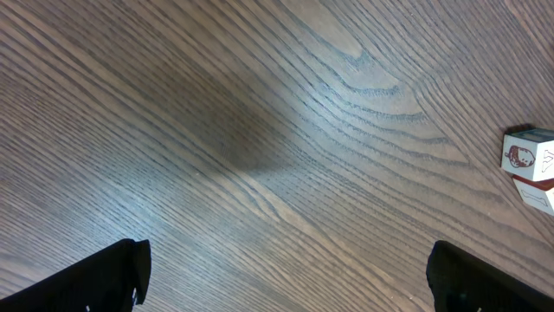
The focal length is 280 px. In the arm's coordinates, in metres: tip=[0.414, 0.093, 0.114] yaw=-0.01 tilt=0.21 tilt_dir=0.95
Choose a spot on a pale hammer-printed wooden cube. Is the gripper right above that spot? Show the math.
Pale hammer-printed wooden cube: at (528, 150)
Spot straight below the gripper: (257, 155)
Error right in the picture ≈ 0.202 m
Error up in the picture ≈ 0.008 m
Picture right, in the arm's axes = (cos(yaw), sin(yaw)) = (cos(-0.01), sin(-0.01)) = (1.000, -0.010)
Picture up, in the arm's axes = (-sin(yaw), cos(yaw)) = (0.010, 1.000)
Move = error right × picture right + error up × picture up = 0.202 × (1.000, -0.010) + 0.008 × (0.010, 1.000) = (0.202, 0.006) m
New position = tip + move = (0.414, 0.093) + (0.202, 0.006) = (0.616, 0.099) m
Distance to move = √(0.202² + 0.006²) = 0.202 m
Lined up (within 0.02 m)? 0.202 ≥ 0.02, so no
